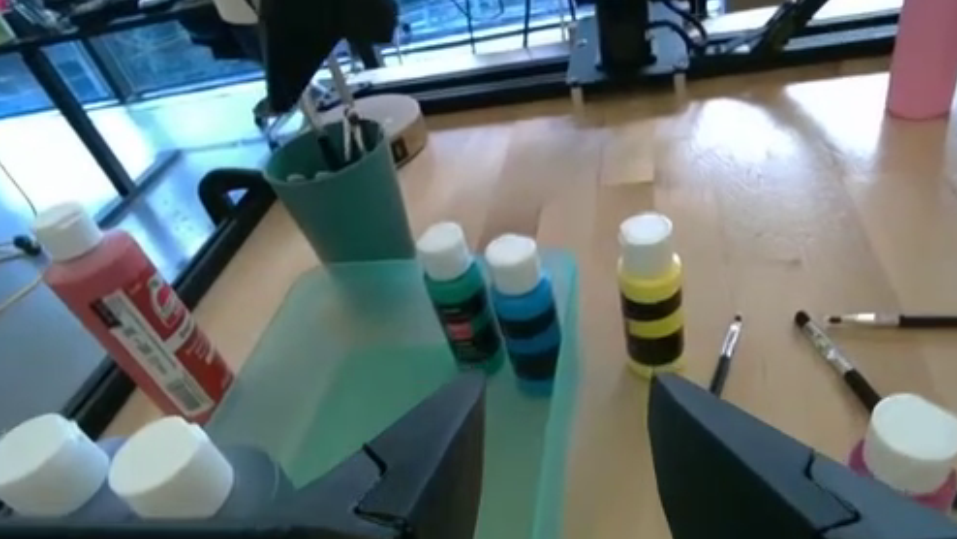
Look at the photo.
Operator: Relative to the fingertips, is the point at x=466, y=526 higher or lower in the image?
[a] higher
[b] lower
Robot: b
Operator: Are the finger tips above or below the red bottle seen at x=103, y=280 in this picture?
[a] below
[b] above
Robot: a
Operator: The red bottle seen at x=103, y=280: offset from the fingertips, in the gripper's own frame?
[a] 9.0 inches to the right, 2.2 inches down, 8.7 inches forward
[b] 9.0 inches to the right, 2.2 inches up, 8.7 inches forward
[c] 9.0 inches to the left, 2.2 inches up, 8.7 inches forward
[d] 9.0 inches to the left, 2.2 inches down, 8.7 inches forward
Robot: d
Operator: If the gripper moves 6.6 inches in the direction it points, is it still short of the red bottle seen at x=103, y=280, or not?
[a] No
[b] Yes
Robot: b
